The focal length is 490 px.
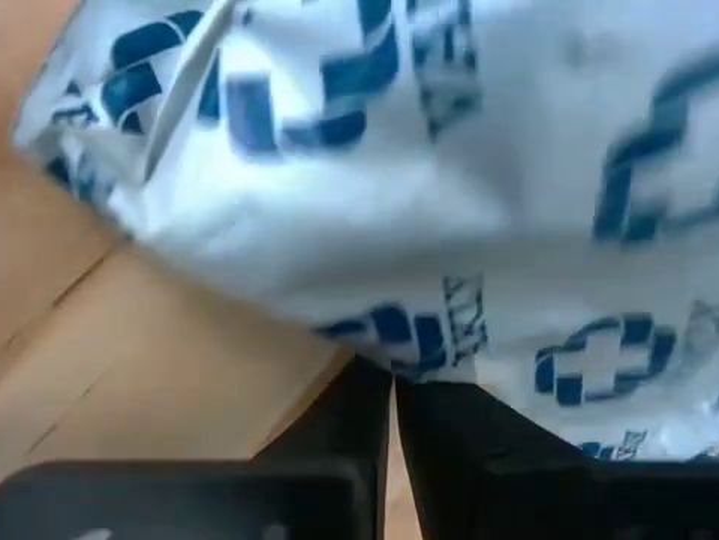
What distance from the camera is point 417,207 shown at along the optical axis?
6.6 cm

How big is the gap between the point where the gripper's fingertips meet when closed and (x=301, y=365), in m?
0.02

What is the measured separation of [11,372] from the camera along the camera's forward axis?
66 mm

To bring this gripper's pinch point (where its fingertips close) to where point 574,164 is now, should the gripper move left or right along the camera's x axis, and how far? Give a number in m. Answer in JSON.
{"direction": "right", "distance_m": 0.021}

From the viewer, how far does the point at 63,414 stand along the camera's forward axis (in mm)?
71

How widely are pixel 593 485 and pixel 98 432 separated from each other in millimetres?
70

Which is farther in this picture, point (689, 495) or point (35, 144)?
point (35, 144)

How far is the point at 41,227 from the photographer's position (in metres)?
0.06

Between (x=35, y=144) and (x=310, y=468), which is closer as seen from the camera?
(x=310, y=468)

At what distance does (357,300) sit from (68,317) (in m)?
0.04

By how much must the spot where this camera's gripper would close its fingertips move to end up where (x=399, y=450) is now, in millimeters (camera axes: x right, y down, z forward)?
(2, 22, 5)

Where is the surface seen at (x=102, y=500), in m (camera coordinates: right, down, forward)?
(-0.019, 0.017, 0.035)

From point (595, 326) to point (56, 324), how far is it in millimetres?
84

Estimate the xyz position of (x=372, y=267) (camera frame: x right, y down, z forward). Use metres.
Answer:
(0.002, 0.000, 0.070)

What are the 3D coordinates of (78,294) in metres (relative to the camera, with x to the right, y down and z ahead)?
(-0.040, 0.004, 0.068)

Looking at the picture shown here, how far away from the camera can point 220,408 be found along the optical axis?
0.09 metres

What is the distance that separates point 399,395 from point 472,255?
3.2cm

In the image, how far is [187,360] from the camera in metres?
0.08

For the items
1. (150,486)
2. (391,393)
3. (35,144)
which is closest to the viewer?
(150,486)

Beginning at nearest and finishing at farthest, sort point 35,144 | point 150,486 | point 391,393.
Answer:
1. point 150,486
2. point 35,144
3. point 391,393

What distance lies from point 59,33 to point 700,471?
0.261 feet

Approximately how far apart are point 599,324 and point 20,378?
90 mm

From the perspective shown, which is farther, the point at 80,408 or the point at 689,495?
the point at 80,408

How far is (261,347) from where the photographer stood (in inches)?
3.45

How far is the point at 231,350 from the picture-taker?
8.4 centimetres

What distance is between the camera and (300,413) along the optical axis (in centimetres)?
9.7
